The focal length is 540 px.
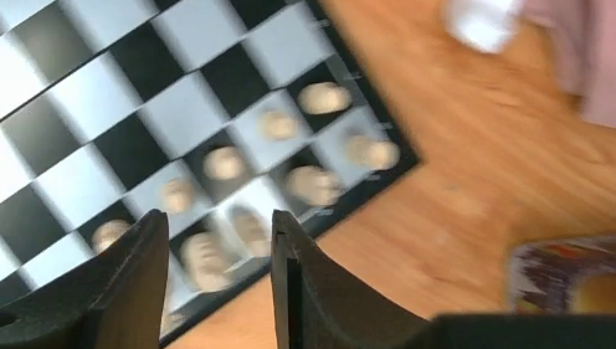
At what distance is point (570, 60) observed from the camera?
0.310 meters

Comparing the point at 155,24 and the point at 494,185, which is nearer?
the point at 155,24

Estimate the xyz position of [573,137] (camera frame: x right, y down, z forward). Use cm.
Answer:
(15.6, -2.3, 33.9)

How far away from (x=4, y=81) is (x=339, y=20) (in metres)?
0.175

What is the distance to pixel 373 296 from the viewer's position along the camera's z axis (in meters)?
0.090

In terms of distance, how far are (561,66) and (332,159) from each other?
14.4cm

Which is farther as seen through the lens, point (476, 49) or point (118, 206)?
point (476, 49)

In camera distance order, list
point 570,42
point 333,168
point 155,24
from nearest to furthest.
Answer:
1. point 155,24
2. point 333,168
3. point 570,42

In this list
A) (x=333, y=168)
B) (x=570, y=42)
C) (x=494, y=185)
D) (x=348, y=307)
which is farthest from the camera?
(x=494, y=185)

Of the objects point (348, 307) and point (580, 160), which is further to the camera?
point (580, 160)

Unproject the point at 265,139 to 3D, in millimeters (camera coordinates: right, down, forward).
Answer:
(-23, -18, 274)

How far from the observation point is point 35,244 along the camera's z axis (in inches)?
9.84

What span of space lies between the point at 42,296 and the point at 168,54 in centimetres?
19.1

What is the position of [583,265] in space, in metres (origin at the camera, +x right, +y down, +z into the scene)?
(0.138, 0.046, 0.292)

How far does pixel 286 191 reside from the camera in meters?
0.280

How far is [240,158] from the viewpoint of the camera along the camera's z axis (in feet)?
0.885

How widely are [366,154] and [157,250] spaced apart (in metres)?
0.181

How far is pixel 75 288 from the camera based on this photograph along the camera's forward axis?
0.086m

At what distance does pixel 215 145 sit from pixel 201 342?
112mm

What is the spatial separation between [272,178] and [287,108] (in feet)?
0.120

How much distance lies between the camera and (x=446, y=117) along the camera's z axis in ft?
1.037

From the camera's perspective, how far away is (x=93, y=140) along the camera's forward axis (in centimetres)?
25.1

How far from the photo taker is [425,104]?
1.023 feet
